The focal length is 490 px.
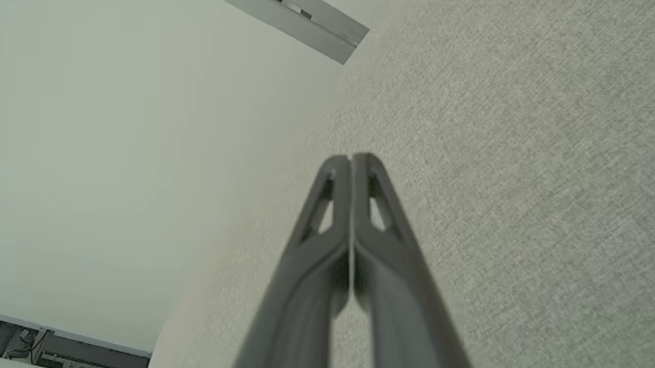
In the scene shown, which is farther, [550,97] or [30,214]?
[30,214]

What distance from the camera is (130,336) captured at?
135.1 cm

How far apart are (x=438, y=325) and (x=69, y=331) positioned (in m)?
1.413

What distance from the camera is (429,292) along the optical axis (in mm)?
73

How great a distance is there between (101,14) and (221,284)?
496mm

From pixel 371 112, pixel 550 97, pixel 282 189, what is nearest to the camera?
pixel 550 97

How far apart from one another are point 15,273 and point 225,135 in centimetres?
62.3

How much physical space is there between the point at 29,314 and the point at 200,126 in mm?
712

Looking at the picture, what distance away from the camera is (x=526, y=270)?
0.199 meters

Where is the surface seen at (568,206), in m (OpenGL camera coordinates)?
(0.093, -0.009, -0.191)

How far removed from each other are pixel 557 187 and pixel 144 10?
72.4 cm

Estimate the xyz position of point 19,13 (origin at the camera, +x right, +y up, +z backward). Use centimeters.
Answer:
(-47.5, 26.2, -73.5)

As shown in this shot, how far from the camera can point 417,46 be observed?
1.108ft

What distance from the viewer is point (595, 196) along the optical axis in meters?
0.182

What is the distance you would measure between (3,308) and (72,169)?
0.485 metres

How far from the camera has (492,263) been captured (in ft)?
0.700

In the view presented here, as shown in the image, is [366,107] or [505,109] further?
[366,107]

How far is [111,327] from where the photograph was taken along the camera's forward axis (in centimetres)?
131.6

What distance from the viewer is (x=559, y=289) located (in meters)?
0.185

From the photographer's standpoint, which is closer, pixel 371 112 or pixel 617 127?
pixel 617 127

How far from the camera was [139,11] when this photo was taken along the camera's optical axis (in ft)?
2.461

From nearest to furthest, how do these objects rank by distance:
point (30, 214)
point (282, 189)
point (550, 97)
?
1. point (550, 97)
2. point (282, 189)
3. point (30, 214)

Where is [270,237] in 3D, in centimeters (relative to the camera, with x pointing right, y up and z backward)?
(-5.0, -4.7, -44.7)
